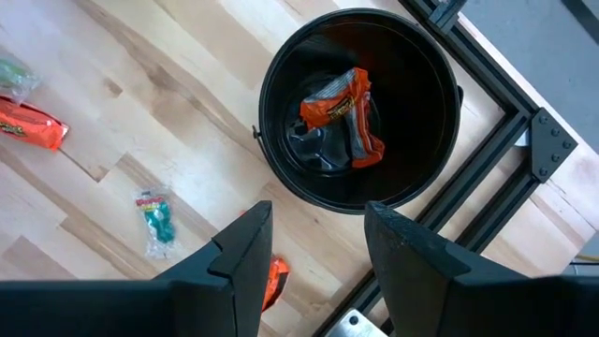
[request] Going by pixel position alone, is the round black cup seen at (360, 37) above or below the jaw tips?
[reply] The round black cup seen at (360, 37) appears above the jaw tips in the picture.
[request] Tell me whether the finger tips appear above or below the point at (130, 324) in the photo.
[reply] In the photo, the finger tips are above the point at (130, 324).
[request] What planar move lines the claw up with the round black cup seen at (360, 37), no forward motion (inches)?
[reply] 1.6 inches right and 2.6 inches up.
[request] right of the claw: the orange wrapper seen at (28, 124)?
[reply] nope
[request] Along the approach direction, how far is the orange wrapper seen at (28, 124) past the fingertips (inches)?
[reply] The orange wrapper seen at (28, 124) is 7.2 inches ahead.
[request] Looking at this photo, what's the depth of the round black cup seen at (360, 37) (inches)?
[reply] Depth: 9.7 inches.
